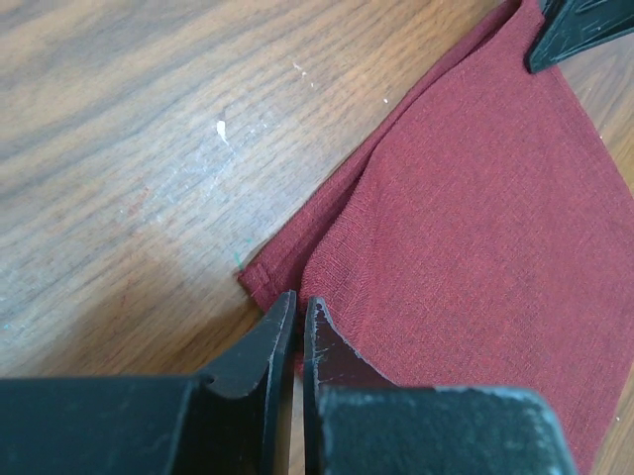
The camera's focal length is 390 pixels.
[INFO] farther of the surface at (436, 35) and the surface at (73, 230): the surface at (436, 35)
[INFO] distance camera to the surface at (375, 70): 20 cm
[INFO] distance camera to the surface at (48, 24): 13 cm
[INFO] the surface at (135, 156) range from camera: 15 cm
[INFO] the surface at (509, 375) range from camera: 23 cm
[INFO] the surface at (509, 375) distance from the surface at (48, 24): 28 cm
